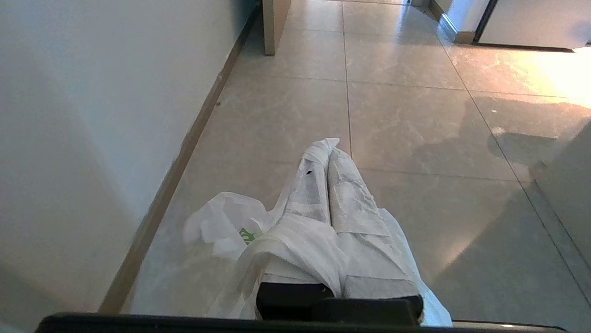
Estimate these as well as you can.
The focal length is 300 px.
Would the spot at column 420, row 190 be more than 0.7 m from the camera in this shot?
Yes

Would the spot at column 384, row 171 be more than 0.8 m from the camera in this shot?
Yes

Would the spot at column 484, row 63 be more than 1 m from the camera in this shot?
Yes

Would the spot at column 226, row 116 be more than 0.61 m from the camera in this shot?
Yes

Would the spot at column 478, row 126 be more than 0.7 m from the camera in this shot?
Yes

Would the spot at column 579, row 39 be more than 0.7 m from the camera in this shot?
Yes

